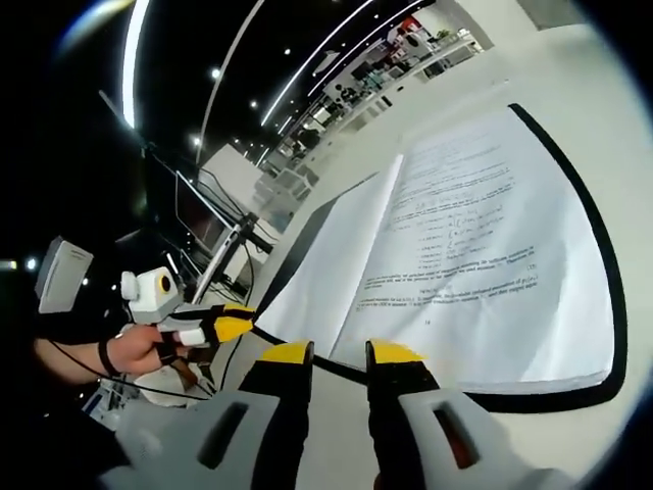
1. the spot at pixel (222, 225) vs the printed page at pixel (342, 352), which is further away
Use a full sentence.
Of the pair the spot at pixel (222, 225) and the printed page at pixel (342, 352), the one farther out is the spot at pixel (222, 225).
2. Depth-wise, the spot at pixel (401, 100) or the spot at pixel (327, 103): which comes first? Use a full sentence.
The spot at pixel (401, 100) and the spot at pixel (327, 103) differ in depth, and the closer of them is the spot at pixel (401, 100).
3. Please compute the straight-line distance between the spot at pixel (312, 137) and the spot at pixel (222, 225). In cm, please. Use a full sentence.
The distance from the spot at pixel (312, 137) to the spot at pixel (222, 225) is 446.9 cm.
4. Give me the range from the camera to the spot at pixel (312, 137). In cm, please. Use a full sentence.
The spot at pixel (312, 137) has a depth from the camera of 429.7 cm.
5. Which is closer to the camera if you compare the spot at pixel (317, 393) and the spot at pixel (398, 392)? Use a full sentence.
Weighing the spot at pixel (317, 393) against the spot at pixel (398, 392) for camera distance, the nearer is the spot at pixel (398, 392).
